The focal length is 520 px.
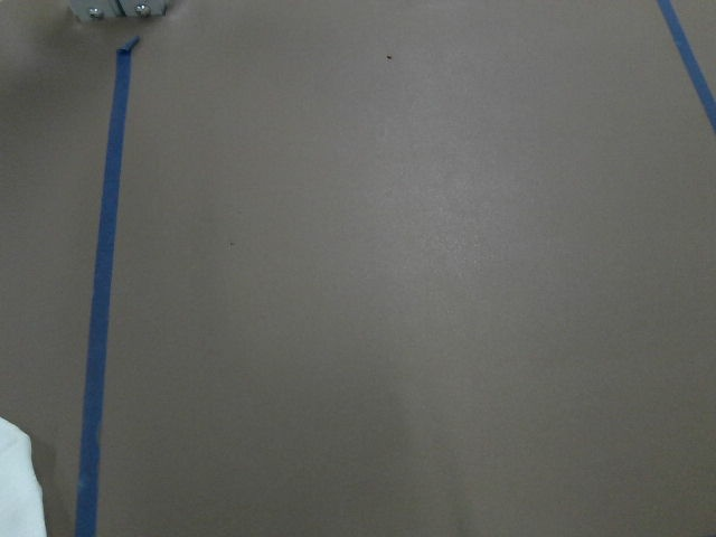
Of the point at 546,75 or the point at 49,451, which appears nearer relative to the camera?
the point at 49,451

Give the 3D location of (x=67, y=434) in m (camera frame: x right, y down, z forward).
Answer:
(-0.148, 0.085, 0.263)

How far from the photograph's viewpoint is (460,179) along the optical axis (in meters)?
0.33

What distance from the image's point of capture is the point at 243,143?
13.23 inches

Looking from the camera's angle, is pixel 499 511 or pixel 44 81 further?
pixel 44 81

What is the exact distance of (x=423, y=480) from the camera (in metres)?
0.26

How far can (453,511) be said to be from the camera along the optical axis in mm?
251

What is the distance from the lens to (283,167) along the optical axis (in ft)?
1.08

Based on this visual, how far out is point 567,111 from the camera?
352 mm

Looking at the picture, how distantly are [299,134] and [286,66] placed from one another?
0.195ft

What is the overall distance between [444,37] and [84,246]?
0.28 meters

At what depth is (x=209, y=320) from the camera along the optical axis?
0.946 feet

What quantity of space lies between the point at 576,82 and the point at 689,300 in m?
0.17

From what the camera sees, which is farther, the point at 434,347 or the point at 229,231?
the point at 229,231

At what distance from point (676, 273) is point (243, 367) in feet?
0.84

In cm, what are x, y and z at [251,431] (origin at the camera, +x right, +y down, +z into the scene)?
(-5.5, 8.4, 26.5)

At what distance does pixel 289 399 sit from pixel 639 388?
18.7 centimetres

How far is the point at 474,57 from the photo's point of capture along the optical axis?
1.210 feet

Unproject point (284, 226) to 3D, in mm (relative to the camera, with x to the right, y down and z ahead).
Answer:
(-45, -24, 313)

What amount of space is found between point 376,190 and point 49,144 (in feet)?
0.70

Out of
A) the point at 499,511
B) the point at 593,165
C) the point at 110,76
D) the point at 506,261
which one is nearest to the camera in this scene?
the point at 499,511

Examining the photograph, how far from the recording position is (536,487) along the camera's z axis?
0.26m

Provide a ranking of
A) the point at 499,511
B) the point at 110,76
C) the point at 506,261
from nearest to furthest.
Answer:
the point at 499,511 < the point at 506,261 < the point at 110,76
